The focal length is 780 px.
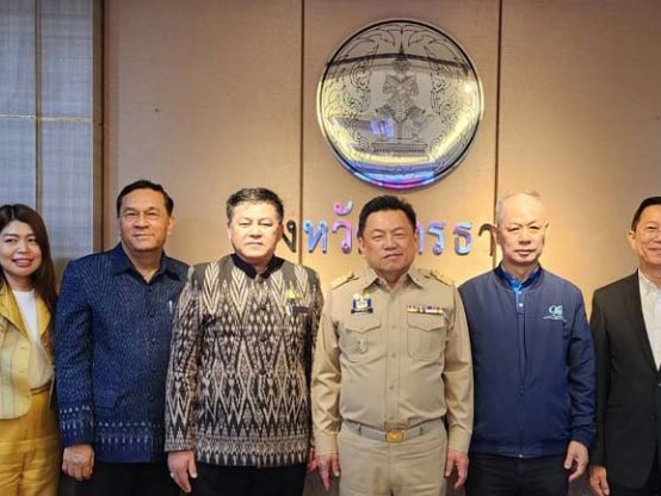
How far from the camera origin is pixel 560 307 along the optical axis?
294 centimetres

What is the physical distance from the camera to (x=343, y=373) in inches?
114

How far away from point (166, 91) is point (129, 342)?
1.22 meters

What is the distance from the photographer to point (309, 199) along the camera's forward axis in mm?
3553

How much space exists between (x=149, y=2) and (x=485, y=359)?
218 centimetres

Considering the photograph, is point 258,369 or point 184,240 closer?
point 258,369

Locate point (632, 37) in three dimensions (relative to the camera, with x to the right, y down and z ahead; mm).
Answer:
(1379, -959, 3497)

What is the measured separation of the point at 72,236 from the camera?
3.48 m

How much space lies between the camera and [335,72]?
139 inches

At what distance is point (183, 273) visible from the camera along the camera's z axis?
10.4ft

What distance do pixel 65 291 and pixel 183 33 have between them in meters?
1.31

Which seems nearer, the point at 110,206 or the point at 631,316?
the point at 631,316

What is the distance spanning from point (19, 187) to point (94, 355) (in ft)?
2.92

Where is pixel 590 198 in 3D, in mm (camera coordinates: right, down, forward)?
(1190, -227, 3497)

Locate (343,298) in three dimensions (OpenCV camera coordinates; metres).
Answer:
(0.05, 0.19, 2.93)

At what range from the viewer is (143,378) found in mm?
3017

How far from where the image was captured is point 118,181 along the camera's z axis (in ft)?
11.8

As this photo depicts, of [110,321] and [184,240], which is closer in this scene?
[110,321]

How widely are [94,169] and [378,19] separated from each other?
1.43 m

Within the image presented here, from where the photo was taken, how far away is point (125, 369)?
119 inches

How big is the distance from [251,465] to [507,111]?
192cm
